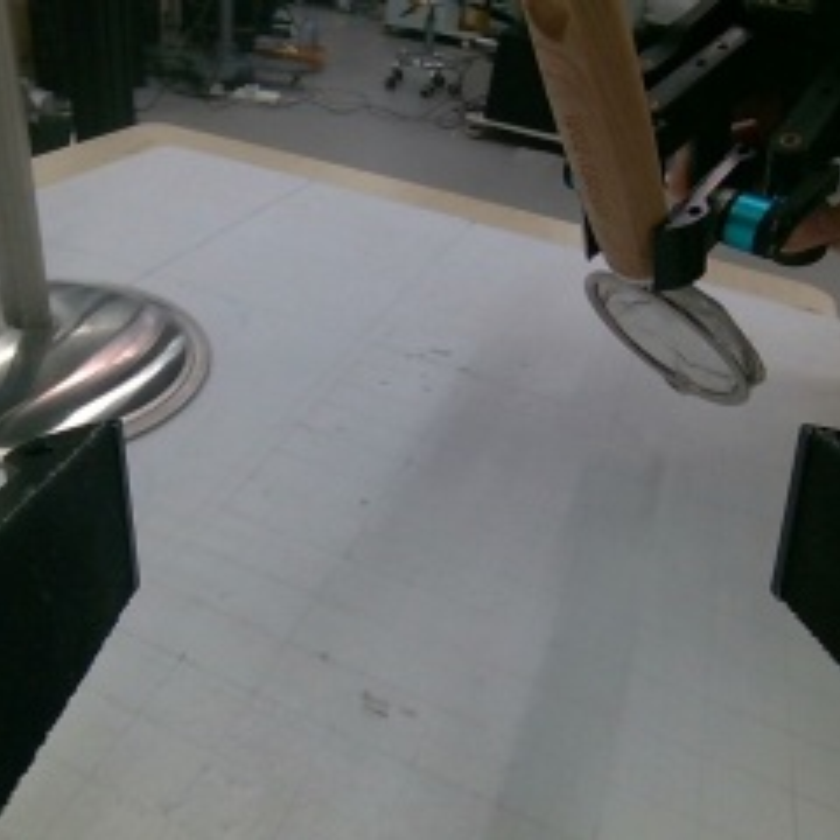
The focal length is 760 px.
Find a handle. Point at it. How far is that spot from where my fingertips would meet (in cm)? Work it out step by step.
Where the fingertips would meet: pixel (447, 462), depth: about 11.2 cm
Handle: pixel (607, 145), depth: about 17.6 cm
Ahead = object depth - fingertip depth = 17.6 - 11.2 = 6.4 cm
Right of the fingertips: about 4.3 cm
Down from the fingertips: about -7.0 cm
Distance = sqrt(ahead^2 + right^2 + down^2) = sqrt(6.4^2 + 4.3^2 + (-7.0)^2) = 10.4 cm
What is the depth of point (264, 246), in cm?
45.1
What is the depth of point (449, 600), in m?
0.245
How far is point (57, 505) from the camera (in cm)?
7.9
